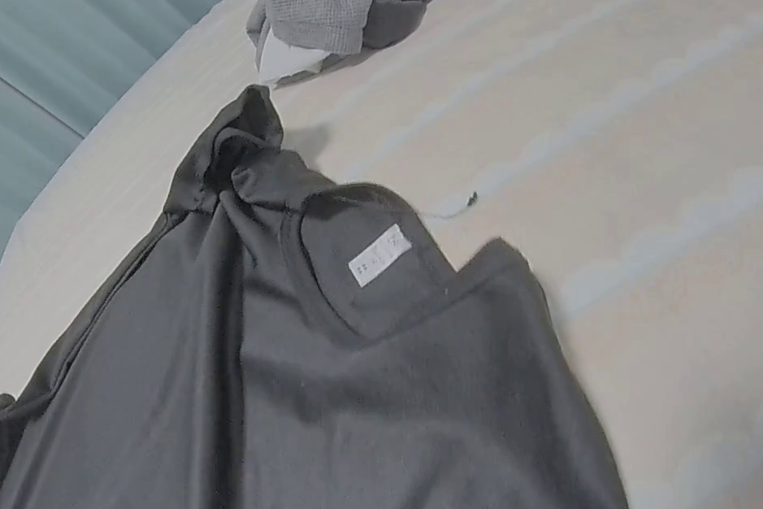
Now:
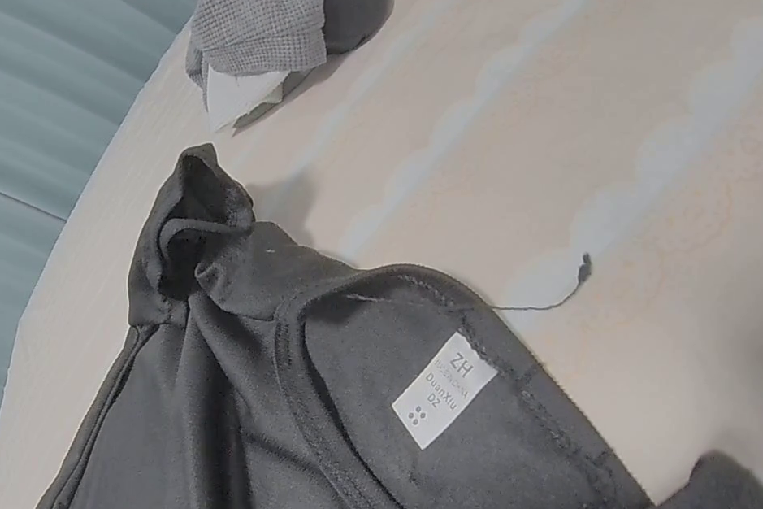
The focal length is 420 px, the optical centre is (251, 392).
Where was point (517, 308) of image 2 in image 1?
[431, 215]
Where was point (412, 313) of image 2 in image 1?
[371, 214]
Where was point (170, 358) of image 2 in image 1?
[194, 236]
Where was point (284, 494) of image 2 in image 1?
[270, 317]
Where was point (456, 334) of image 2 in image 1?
[393, 225]
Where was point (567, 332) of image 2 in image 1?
[453, 230]
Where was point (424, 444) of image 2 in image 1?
[363, 284]
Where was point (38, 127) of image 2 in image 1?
[78, 42]
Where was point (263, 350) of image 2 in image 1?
[271, 230]
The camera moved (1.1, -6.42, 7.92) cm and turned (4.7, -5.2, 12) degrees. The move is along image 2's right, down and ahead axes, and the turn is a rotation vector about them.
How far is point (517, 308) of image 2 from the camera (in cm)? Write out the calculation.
Same point in image 1: (431, 215)
Lens distortion: too large to triangulate
Estimated depth ~ 10.4 cm
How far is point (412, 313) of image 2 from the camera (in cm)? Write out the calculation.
Same point in image 1: (371, 214)
Lens distortion: too large to triangulate
Estimated depth ~ 13.1 cm
